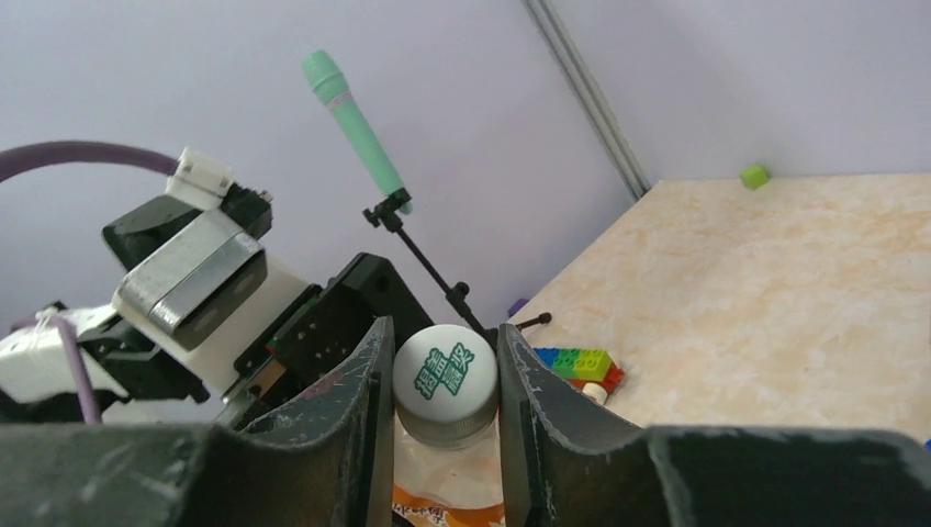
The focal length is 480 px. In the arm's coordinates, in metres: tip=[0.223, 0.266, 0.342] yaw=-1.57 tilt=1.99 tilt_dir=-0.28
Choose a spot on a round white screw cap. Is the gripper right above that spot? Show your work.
Round white screw cap: pixel (445, 379)
Where the gripper would land: below the picture
Offset right in the picture ≈ -0.001 m
Offset up in the picture ≈ -0.028 m, after correcting for the viewing angle (in raw pixels, the point is above the landing spot)
Picture right, in the arm's axes = (cos(yaw), sin(yaw)) = (cos(-1.57), sin(-1.57)) = (0.001, -1.000)
Picture up, in the arm's axes = (-sin(yaw), cos(yaw)) = (1.000, 0.001)
Move = offset right · picture right + offset up · picture up = -0.001 · (0.001, -1.000) + (-0.028) · (1.000, 0.001) = (-0.028, 0.001) m
Target = tip + move = (0.223, 0.266) + (-0.028, 0.001) = (0.195, 0.267) m
Distance to move = √((-0.028)² + 0.001²) = 0.028 m
Lined up (within 0.02 m)? 0.028 ≥ 0.02, so no
